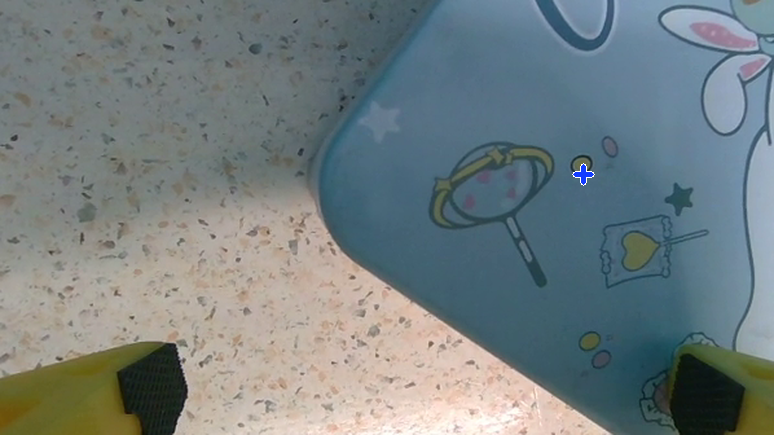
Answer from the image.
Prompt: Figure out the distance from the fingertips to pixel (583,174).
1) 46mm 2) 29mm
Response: 1)

